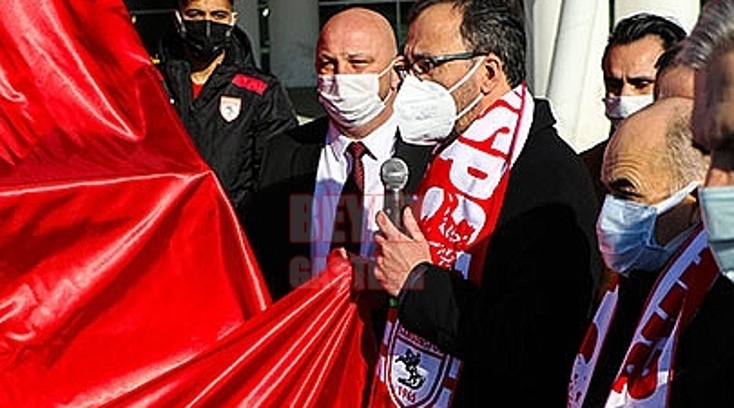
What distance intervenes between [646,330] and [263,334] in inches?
53.0

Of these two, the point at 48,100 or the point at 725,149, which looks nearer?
the point at 725,149

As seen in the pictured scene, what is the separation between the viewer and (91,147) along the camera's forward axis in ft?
13.1

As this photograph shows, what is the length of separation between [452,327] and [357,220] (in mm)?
1158

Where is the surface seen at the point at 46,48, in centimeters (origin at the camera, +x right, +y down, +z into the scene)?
(-78, -38, 401)

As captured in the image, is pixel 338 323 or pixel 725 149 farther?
pixel 338 323

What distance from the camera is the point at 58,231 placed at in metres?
3.82

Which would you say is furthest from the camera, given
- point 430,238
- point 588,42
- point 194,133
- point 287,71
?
point 287,71

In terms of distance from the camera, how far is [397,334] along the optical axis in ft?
11.9

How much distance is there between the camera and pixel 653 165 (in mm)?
2734

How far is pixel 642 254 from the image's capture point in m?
2.72

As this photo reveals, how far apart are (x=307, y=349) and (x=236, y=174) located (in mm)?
2102

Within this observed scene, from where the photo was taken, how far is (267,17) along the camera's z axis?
21.0 m

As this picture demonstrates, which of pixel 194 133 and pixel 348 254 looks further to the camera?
pixel 194 133

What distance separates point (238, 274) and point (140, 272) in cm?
25

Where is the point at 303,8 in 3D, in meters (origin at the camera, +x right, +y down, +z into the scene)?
(-0.79, -2.42, 20.53)

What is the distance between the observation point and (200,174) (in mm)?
4012

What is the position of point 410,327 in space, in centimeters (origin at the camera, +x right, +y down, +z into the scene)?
(9, 25, 336)

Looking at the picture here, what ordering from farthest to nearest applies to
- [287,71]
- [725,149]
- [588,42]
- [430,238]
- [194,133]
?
[287,71], [588,42], [194,133], [430,238], [725,149]

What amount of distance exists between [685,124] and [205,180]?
5.17 ft

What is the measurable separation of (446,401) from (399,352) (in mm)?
160

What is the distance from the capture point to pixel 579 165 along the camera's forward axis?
3.57 m

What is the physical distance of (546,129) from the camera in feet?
11.9
